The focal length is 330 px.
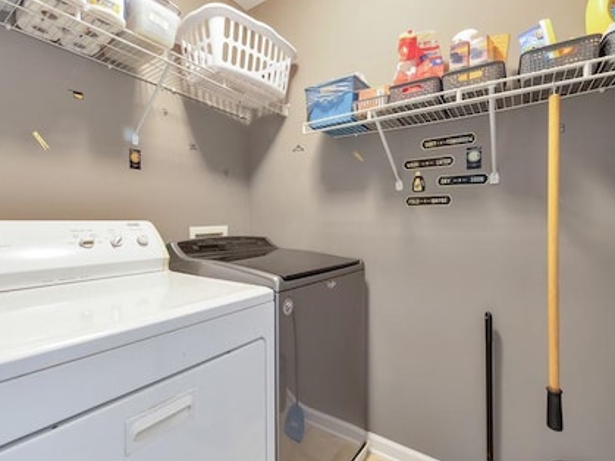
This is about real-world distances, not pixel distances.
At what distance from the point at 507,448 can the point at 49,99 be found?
232 centimetres

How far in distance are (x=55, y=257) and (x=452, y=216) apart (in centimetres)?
156

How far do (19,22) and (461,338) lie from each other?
2118mm

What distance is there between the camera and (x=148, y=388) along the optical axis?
69cm

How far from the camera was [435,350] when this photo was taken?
1591 millimetres

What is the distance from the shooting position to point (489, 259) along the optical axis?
1464 millimetres

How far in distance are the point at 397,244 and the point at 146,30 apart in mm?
1394

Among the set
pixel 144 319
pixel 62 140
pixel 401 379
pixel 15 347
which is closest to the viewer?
pixel 15 347

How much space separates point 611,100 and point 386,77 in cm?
86

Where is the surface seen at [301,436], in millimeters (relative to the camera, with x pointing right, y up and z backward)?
(-30, -752, -1220)

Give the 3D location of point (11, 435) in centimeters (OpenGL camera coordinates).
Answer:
(-47, -33, -50)

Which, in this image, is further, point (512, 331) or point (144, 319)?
point (512, 331)

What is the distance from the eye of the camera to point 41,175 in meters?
1.20

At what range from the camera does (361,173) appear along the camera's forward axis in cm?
174

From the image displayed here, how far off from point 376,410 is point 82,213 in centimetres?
168

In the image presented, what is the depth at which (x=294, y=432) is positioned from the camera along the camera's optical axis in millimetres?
1176

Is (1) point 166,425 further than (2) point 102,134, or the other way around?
(2) point 102,134

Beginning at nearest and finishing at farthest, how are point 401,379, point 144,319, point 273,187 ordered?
point 144,319
point 401,379
point 273,187

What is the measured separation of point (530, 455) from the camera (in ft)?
4.60

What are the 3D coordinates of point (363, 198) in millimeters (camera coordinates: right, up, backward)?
(276, 164, -1742)

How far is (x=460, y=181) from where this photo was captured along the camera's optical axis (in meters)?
1.51

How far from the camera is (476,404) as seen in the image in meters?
1.51

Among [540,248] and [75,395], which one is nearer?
[75,395]
